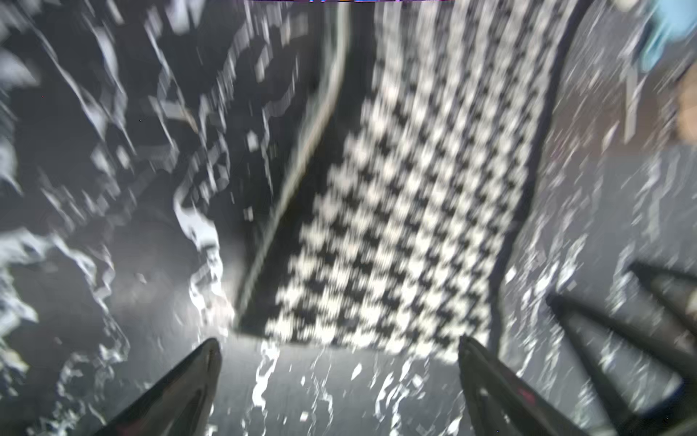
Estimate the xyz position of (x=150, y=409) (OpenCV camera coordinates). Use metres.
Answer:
(-0.049, 0.047, 0.062)

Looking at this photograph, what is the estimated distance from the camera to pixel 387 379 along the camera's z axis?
0.853 feet

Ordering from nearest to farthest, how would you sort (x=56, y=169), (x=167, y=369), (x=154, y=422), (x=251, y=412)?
(x=154, y=422) < (x=56, y=169) < (x=167, y=369) < (x=251, y=412)

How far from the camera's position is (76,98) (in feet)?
0.47

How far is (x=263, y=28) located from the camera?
0.18 metres

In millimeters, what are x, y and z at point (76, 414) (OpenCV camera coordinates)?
(-173, 123, 158)

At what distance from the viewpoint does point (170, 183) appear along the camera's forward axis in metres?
0.17

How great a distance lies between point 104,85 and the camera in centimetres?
14.9

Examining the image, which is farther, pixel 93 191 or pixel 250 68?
pixel 250 68

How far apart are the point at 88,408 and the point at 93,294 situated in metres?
0.07

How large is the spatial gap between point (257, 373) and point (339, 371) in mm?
77

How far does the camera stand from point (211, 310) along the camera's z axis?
0.19 metres

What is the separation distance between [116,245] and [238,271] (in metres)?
0.08

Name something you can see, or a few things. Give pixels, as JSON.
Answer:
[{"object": "scarf", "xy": [414, 207]}]

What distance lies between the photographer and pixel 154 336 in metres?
0.17

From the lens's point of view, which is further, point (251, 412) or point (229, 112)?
point (251, 412)

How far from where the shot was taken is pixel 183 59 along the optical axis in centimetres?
16.5

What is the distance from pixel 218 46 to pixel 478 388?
23.2 cm
